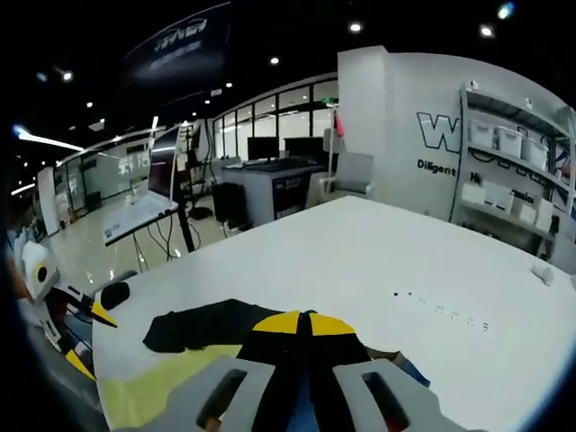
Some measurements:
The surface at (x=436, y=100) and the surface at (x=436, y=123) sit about 0.33 m from each other.
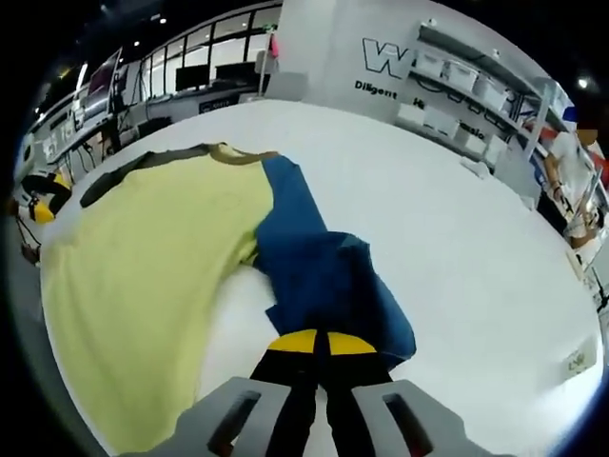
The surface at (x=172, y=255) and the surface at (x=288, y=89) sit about 2.45 m from each other.
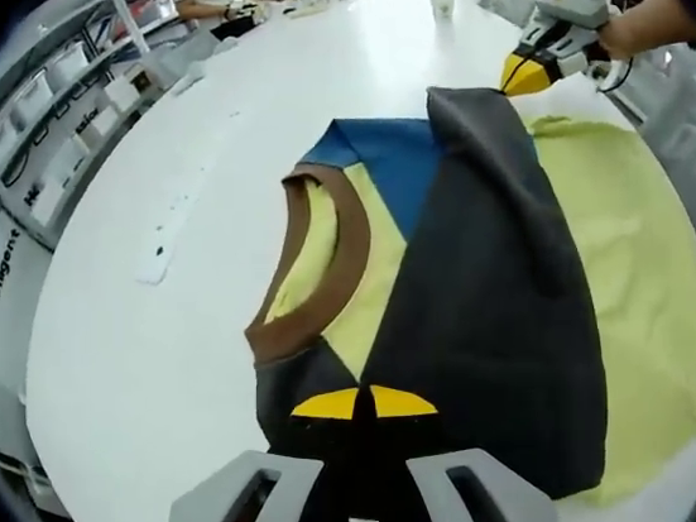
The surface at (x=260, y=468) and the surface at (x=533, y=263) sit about 0.16 m from each other.
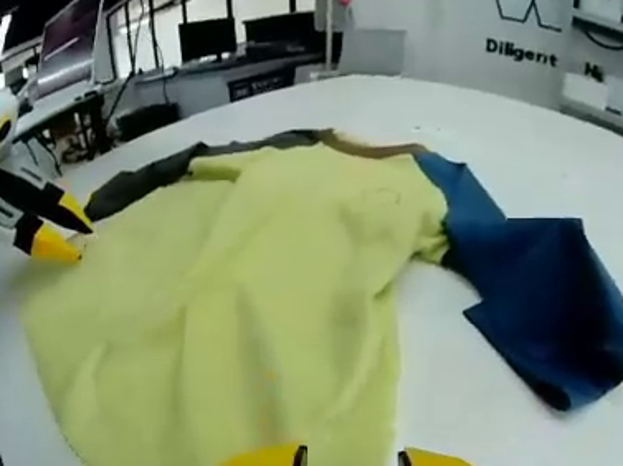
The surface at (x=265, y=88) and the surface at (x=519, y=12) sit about 1.90 m from each other.
